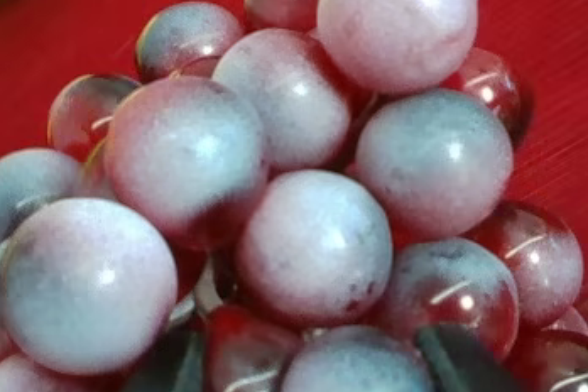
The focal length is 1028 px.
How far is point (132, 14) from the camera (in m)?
0.262
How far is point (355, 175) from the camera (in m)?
0.120
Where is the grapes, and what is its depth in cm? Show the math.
Pixel: (294, 247)
Edges: (284, 320), (354, 180)
Apparent size = √((354 - 284)² + (320 - 180)²) = 157 px
True size ≈ 1.8 cm
Distance from the camera = focal length · true size / apparent size = 1028 · 1.8 / 157 = 11.8 cm
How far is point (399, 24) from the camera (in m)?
0.110
